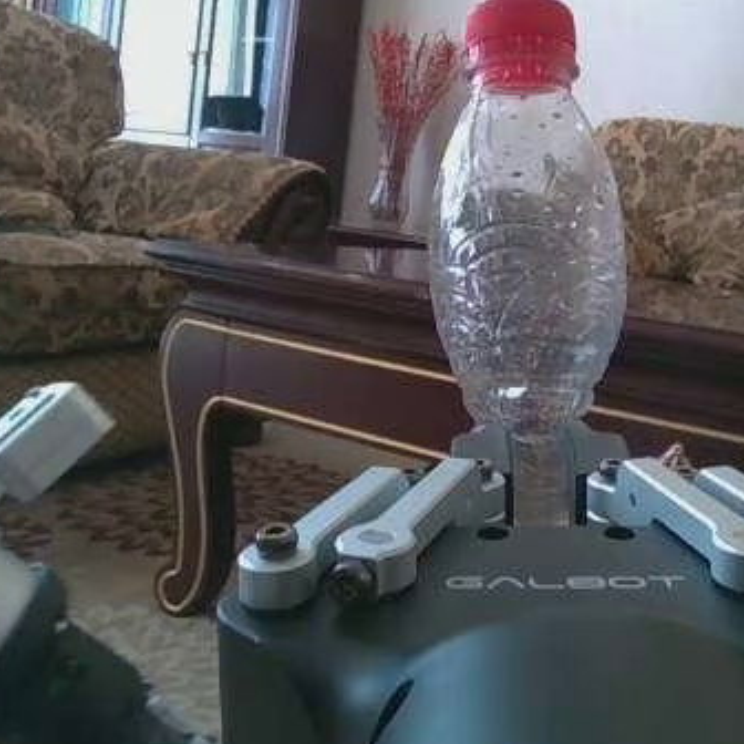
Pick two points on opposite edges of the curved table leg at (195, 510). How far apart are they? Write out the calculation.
True span ~ 39.6 cm
Edge pixels: (193, 612), (199, 327)
Span in pixels = sqrt((199 - 193)**2 + (612 - 327)**2) = 285 px
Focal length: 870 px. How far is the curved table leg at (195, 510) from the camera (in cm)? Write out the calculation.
Distance = focal length * true span / span in pixels = 870 * 39.6 / 285 = 120.9 cm
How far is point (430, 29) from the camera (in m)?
3.471
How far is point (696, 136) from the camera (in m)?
2.693
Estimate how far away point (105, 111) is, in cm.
225.6
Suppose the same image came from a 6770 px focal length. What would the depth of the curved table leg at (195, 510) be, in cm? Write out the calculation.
Distance = focal length * true span / span in pixels = 6770 * 39.6 / 285 = 940.7 cm
